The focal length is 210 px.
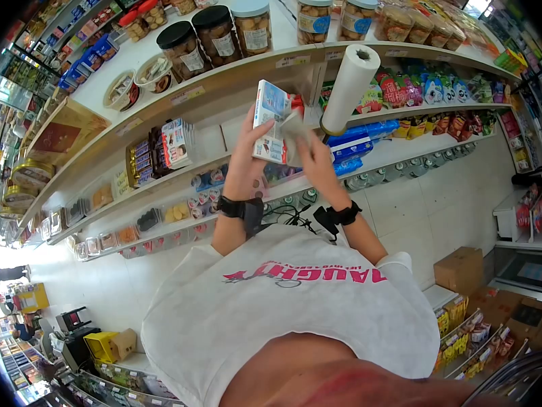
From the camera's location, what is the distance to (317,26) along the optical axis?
391 mm

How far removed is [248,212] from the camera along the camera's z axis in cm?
38.6

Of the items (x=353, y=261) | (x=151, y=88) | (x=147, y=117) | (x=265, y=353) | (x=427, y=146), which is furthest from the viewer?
(x=427, y=146)

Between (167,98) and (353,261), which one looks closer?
(353,261)

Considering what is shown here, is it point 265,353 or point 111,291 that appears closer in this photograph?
point 265,353

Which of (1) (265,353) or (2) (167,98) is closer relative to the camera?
(1) (265,353)

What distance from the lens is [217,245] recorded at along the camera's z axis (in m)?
0.424

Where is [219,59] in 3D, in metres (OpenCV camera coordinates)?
(-0.143, -0.398, 0.462)

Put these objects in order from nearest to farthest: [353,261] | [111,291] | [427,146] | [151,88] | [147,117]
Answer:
1. [353,261]
2. [151,88]
3. [147,117]
4. [427,146]
5. [111,291]

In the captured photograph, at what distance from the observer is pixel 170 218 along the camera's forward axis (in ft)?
3.734

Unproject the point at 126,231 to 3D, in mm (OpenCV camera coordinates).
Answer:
(-964, 183, 1138)

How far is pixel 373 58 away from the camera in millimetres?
294

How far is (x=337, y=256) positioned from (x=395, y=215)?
1.480 meters

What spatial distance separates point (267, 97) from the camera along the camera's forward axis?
361 mm

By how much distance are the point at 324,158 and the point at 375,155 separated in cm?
94.6

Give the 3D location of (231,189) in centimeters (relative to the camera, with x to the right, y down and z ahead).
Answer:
(-7.5, -2.7, 38.8)

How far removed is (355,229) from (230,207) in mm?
266

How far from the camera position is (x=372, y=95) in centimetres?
70.0

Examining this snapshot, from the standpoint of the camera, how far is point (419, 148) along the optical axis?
114.7 centimetres

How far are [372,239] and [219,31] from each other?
60.5 cm

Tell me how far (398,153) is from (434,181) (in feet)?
2.222

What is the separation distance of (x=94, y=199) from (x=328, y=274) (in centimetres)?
111.8

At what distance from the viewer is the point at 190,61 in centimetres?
40.3
